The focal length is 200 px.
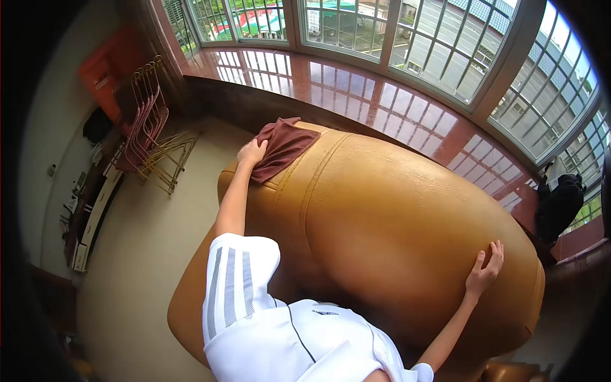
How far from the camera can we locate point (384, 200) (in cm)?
36.4

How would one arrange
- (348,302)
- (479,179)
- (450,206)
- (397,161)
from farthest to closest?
1. (479,179)
2. (348,302)
3. (397,161)
4. (450,206)

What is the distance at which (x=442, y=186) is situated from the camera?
359mm

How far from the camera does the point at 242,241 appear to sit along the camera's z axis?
0.255 m

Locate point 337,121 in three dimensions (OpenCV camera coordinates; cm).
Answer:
(10.2, -37.3, 97.0)

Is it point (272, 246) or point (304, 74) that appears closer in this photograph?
point (272, 246)

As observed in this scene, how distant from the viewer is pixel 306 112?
1.050 metres

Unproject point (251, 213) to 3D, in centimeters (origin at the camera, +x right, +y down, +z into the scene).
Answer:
(-16.3, 4.9, 45.8)

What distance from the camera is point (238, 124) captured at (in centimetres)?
156.6

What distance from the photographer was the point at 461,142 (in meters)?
0.935

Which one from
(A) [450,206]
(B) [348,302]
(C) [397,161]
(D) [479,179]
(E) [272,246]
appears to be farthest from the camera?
(D) [479,179]

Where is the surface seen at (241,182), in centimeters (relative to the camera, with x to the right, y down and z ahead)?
(-15.6, -2.2, 38.1)

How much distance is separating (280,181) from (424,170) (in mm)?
326

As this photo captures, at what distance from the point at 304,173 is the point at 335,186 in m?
0.080

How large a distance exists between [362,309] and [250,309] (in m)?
0.384

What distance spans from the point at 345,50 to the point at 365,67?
18.7 centimetres

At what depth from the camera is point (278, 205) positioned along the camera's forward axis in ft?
1.399

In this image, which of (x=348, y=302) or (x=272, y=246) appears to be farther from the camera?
(x=348, y=302)

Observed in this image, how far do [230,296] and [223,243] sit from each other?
99 mm

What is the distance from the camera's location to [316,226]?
40.9cm

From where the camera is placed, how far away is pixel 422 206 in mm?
344

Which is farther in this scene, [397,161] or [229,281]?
[397,161]

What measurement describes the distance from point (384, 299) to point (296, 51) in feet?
5.300
